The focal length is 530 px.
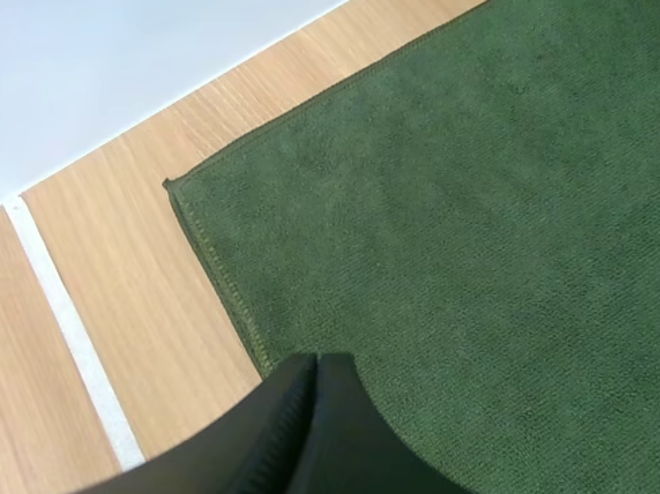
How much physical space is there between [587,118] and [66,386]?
32.0 cm

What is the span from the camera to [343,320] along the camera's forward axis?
0.894 ft

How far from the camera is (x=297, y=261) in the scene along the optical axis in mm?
287

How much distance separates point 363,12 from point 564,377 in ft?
0.816

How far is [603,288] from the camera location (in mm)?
254

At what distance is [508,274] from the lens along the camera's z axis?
265 millimetres

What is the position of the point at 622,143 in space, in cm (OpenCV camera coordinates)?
(16.2, -5.7, 27.6)

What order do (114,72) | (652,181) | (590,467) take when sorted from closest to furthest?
(590,467) < (652,181) < (114,72)

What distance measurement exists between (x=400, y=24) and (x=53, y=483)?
1.054ft

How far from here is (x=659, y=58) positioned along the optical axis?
28.7 cm

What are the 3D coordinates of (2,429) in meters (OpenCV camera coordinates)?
(-0.170, 0.095, 0.289)

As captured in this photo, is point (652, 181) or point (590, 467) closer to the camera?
point (590, 467)

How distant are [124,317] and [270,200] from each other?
4.00 inches

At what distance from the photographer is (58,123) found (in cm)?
30.6

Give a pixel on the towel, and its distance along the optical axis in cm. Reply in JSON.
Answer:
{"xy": [544, 261], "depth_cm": 26.4}

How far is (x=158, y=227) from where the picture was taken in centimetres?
31.0

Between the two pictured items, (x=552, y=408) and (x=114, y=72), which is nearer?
(x=552, y=408)

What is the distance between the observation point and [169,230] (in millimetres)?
308
